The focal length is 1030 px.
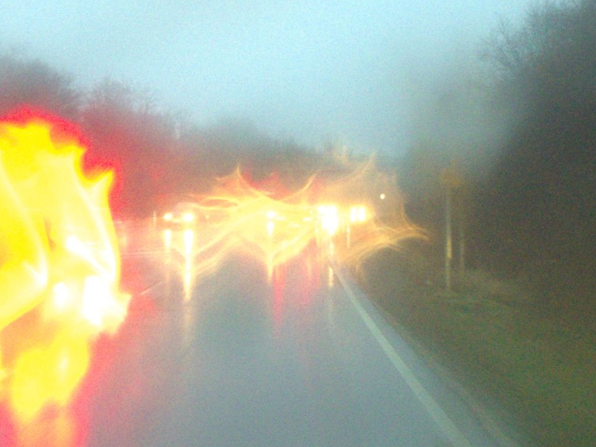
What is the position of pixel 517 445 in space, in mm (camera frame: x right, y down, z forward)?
(1514, 1461, 7160)

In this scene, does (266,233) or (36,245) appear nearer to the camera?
(36,245)

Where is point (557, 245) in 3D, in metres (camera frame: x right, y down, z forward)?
(6.08, 0.49, 24.27)

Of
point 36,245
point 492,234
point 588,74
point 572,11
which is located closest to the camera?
point 36,245

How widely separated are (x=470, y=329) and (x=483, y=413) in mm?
5526

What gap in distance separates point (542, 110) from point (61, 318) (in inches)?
520

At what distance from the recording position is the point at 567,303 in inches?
770

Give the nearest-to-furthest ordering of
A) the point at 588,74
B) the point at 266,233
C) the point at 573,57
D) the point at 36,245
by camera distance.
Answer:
the point at 36,245
the point at 588,74
the point at 573,57
the point at 266,233

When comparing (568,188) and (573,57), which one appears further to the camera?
(573,57)

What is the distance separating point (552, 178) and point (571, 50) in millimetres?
3003

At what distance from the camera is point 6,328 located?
17354 mm

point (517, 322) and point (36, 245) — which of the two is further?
point (36, 245)

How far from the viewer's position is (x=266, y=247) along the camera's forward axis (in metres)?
41.6

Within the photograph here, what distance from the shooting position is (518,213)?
28.2 meters

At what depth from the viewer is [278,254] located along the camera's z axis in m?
41.7

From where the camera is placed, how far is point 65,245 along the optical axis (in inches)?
689

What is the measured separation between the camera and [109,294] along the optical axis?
17.7 meters

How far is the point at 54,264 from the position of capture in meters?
17.4

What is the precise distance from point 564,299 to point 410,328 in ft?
23.8

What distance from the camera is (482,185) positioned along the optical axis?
18.5 metres

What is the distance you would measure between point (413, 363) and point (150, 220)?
60.0 metres

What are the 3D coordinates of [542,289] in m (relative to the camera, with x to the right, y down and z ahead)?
(5.75, 1.47, 24.38)

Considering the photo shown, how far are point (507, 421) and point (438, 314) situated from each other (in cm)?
775
